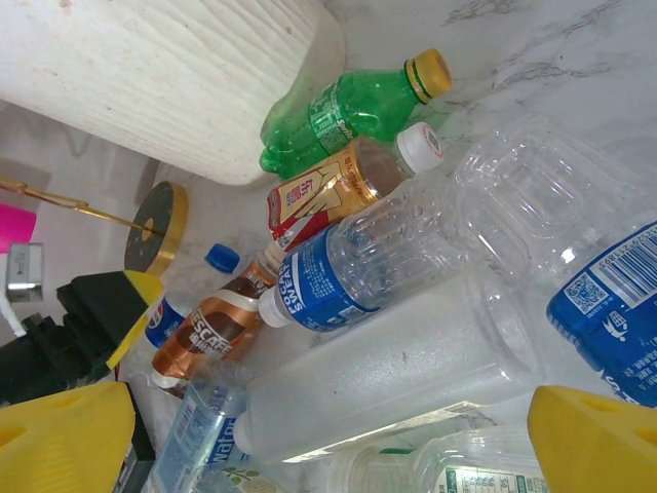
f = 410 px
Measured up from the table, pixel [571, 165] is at six centimetres.
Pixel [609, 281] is six centimetres above the table.
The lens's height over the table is twenty-two centimetres.
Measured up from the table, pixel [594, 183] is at six centimetres.
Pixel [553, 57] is zero centimetres above the table.
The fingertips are fifteen centimetres off the table.
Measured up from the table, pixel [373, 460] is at zero centimetres.
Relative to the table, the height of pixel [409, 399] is five centimetres.
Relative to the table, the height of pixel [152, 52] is sixteen centimetres.
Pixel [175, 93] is thirteen centimetres above the table.
